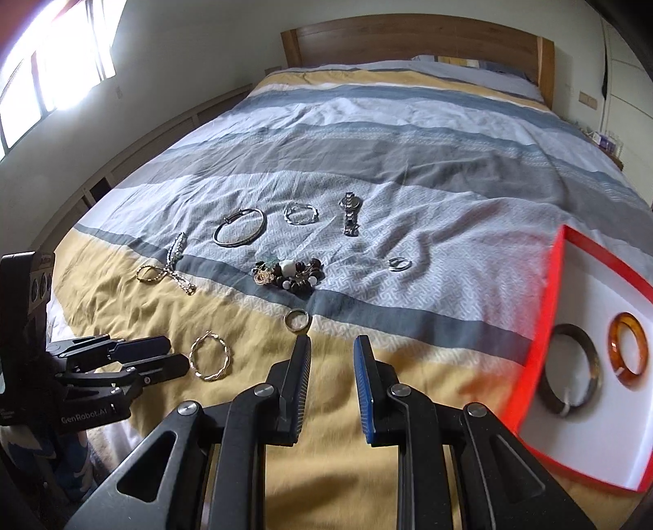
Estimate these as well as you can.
So how far is point (478,96) from point (158,106)? (in inches) Reply in plain English.
Answer:
69.4 inches
What's the extra depth of point (158,106) beyond point (469,141)? (in inches) Reply in plain English.
Answer:
Estimated 26.0 inches.
Quick one: point (359,344) or point (390,377), which is farther out from the camera? Reply in plain English.
Answer:
point (359,344)
Find the real distance, not the image one, between point (469,141) and point (369,135). (in inches) Reply in plain English.
Answer:
Estimated: 7.5 inches.
By what amount is point (478,96) deeper than point (421,312)? (in inches) Reply in plain English.
Answer:
Just about 20.0 inches.
Depth of point (369,135) from the viewer? (in inches) Reply in plain English.
Answer:
Close to 16.6 inches.
Find the real distance, not the image one, between point (421,312) and point (390,377). (in inches) Reply in plain English.
Answer:
They're about 4.2 inches apart.
